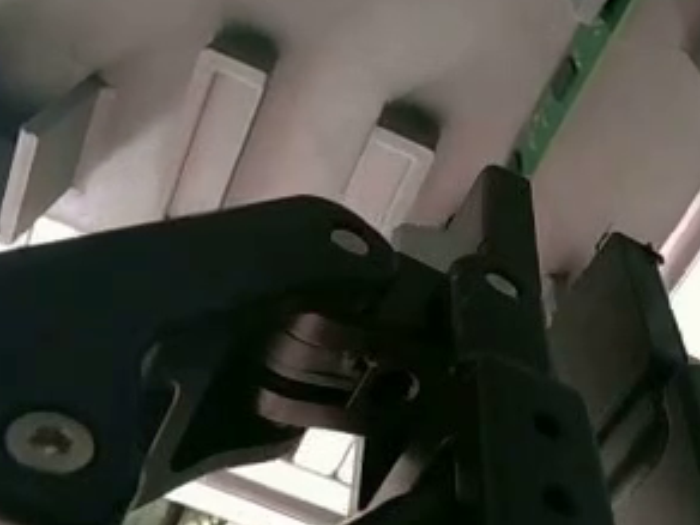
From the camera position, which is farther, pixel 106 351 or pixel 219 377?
pixel 219 377

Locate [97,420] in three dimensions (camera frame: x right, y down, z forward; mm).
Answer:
(-20, 13, 79)

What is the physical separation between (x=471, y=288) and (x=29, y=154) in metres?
0.153

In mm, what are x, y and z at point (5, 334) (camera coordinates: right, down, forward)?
(-28, 6, 85)

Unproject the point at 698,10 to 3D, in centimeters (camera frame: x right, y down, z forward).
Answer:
(8.9, -6.5, 23.5)

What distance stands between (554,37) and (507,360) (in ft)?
0.544

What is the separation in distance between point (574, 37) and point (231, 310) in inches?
6.78

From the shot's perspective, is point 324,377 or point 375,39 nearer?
point 324,377

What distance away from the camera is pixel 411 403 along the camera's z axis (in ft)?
0.377

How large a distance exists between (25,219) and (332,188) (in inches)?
3.13

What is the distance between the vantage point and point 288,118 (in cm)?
26.6

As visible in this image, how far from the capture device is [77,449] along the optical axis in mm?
76

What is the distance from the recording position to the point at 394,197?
0.856 ft

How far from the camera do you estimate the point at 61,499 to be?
72 millimetres

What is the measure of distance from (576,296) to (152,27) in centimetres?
15.3

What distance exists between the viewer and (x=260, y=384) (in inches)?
4.38

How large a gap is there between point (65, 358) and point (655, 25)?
19.8 cm

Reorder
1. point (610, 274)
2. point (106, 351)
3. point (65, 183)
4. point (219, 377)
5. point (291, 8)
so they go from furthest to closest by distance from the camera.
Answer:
point (65, 183)
point (291, 8)
point (610, 274)
point (219, 377)
point (106, 351)

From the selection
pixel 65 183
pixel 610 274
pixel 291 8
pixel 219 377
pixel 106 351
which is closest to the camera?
pixel 106 351

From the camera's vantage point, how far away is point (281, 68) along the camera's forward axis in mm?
259

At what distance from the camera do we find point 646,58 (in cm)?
24.3

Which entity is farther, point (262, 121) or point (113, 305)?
point (262, 121)

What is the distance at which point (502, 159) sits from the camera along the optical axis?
262 mm
